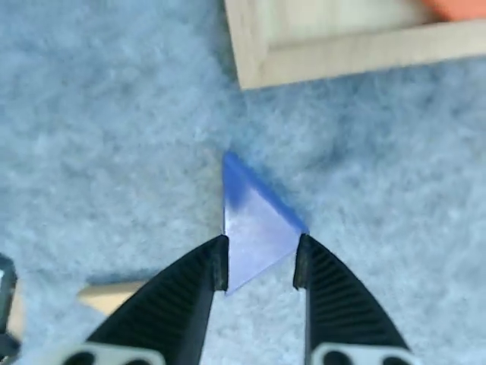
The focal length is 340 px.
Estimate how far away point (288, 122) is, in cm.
12.4
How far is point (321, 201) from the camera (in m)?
0.135
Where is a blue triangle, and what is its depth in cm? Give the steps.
Position in the image: (263, 230)
Endpoints: (223, 223), (298, 218)
Apparent size = √((298 − 223)² + (223 − 218)²) = 75 px
Actual size ≈ 3.0 cm
Depth = focal length × actual size / apparent size = 340 × 3.0 / 75 = 13.6 cm
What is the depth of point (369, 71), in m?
0.114
